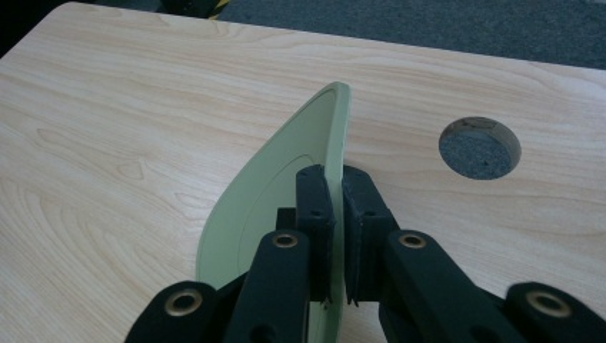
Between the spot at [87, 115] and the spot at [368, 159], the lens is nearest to the spot at [368, 159].
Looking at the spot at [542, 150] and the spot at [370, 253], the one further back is the spot at [542, 150].
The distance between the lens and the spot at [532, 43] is 94 cm.
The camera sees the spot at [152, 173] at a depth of 26 cm.
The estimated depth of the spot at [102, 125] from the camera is 30 cm.
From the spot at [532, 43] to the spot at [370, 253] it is 117 cm.
